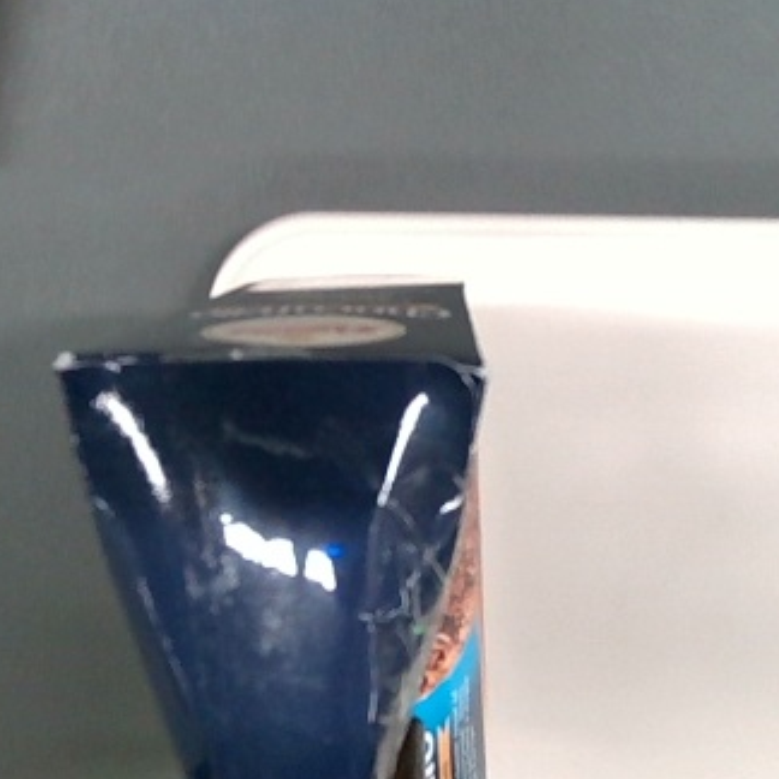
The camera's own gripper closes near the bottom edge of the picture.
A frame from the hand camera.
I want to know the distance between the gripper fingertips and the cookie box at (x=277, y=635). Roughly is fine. 9 cm.
